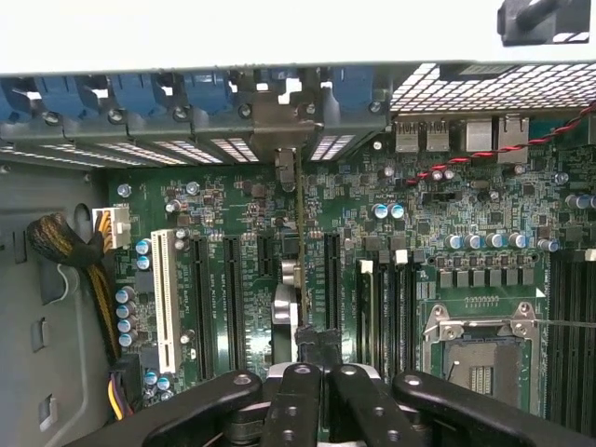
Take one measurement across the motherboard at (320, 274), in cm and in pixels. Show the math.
Physical size: about 27.6 cm
Edges: (115, 278), (553, 271)
Size in pixels = sqrt((553 - 115)^2 + (278 - 271)^2) = 438 px
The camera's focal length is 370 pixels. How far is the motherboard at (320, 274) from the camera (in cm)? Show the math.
Depth = focal length * physical size / size in pixels = 370 * 27.6 / 438 = 23.3 cm
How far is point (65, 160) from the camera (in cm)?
16.7
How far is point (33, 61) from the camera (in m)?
0.073
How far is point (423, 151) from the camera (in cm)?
22.0
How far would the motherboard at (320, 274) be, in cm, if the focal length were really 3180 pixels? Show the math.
Depth = focal length * physical size / size in pixels = 3180 * 27.6 / 438 = 200.4 cm
